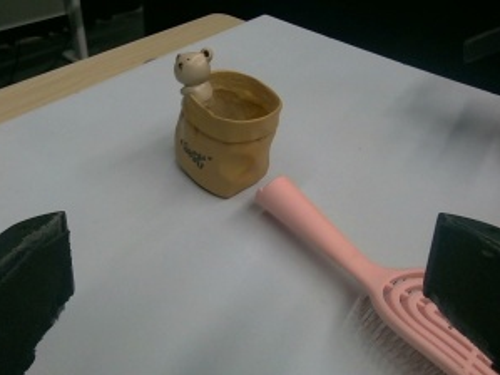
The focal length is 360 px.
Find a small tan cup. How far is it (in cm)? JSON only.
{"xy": [226, 126], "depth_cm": 25.7}
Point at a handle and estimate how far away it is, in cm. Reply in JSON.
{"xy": [281, 196], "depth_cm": 27.1}
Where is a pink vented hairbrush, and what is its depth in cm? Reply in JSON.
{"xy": [407, 310], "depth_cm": 21.6}
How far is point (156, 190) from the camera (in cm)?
30.9
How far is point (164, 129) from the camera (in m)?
0.370
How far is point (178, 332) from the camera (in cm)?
22.5
